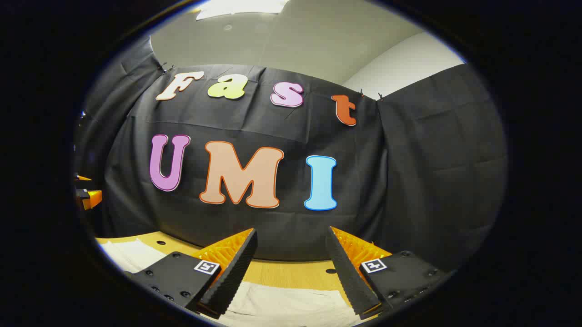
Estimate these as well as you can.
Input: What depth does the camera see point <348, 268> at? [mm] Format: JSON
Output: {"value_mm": 70}
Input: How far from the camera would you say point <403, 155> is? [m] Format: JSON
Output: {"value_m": 0.726}
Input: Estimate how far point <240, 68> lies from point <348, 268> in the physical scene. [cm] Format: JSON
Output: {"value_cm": 102.3}
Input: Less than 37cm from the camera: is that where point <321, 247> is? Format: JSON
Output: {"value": false}
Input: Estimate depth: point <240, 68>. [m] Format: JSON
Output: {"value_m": 0.656}
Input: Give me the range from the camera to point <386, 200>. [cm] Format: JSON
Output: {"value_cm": 76.8}
